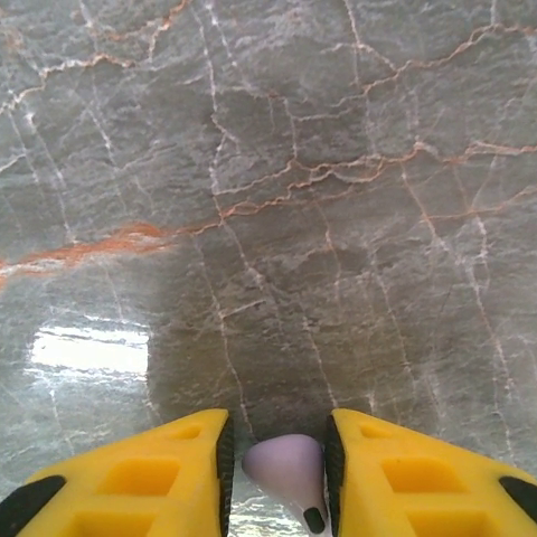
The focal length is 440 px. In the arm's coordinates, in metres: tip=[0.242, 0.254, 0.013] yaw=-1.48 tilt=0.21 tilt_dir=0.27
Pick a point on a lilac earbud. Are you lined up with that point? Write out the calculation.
Lilac earbud: pixel (290, 469)
Spot straight below the gripper: (282, 429)
Error right in the image: about 0.002 m
Error up in the image: about -0.004 m
Image right, in the arm's axes = (cos(yaw), sin(yaw)) = (cos(-1.48), sin(-1.48)) = (0.091, -0.996)
Image up, in the arm's axes = (-sin(yaw), cos(yaw)) = (0.996, 0.091)
Move = error right * image right + error up * image up = 0.002 * (0.091, -0.996) + (-0.004) * (0.996, 0.091) = (-0.004, -0.002) m
Goal = tip + move = (0.242, 0.254) + (-0.004, -0.002) = (0.238, 0.252) m
Distance to move = sqrt((-0.004)^2 + (-0.002)^2) = 0.004 m
Lined up (within 0.02 m)? 0.004 < 0.02, so yes
